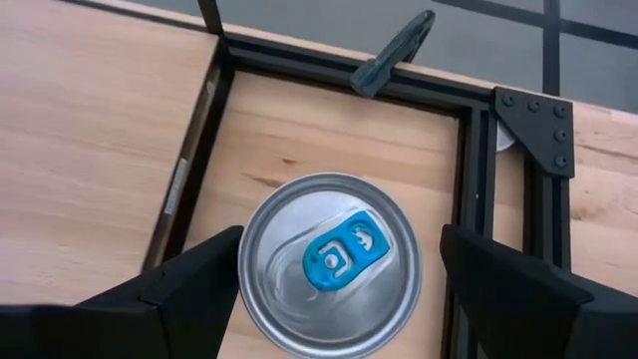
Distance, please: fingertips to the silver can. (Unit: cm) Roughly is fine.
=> 2
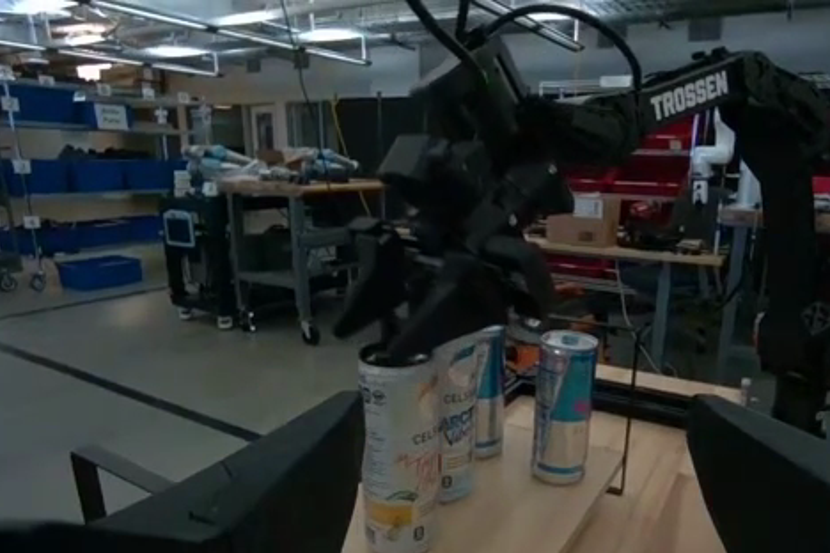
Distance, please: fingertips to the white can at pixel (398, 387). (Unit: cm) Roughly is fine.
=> 29
